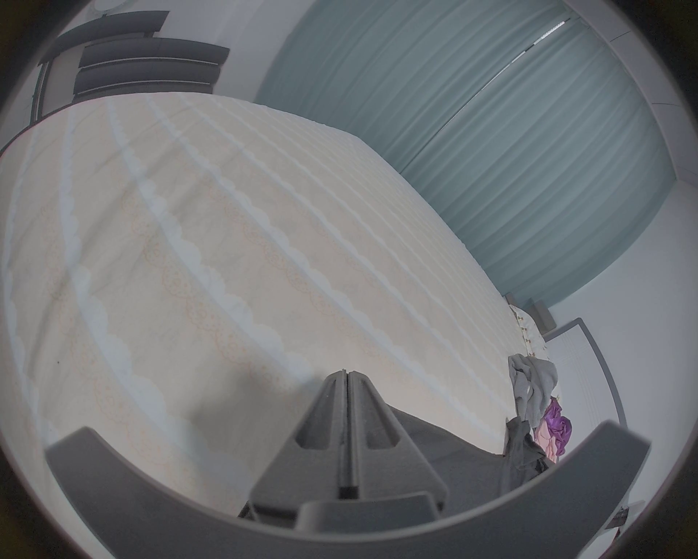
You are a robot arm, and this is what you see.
### How far is the spot at pixel (498, 357) from where the picture was taken?
approx. 387mm

### What's the depth of the spot at pixel (402, 197) in this frame?
approx. 607mm

### Measure the spot at pixel (353, 361) to the spot at pixel (388, 293), straight line.
approx. 107mm

### So how far away from us is the spot at pixel (388, 293) in this picture?
approx. 233mm

### Let me know the depth of the spot at pixel (433, 292).
approx. 319mm

### I'm trying to figure out if the spot at pixel (353, 361) or the spot at pixel (283, 411) is closer to the camera. Which?
the spot at pixel (283, 411)

